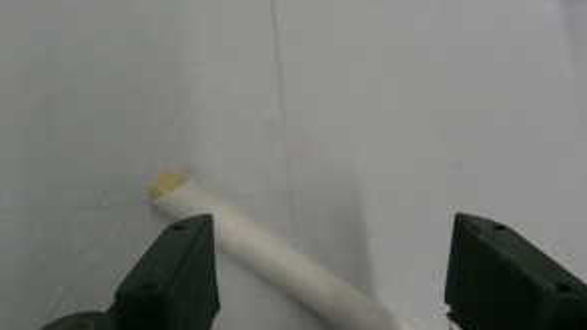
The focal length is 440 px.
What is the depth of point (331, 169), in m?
0.149
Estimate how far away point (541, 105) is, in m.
0.162
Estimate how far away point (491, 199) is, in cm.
15.5
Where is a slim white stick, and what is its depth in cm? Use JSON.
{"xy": [183, 199], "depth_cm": 14.1}
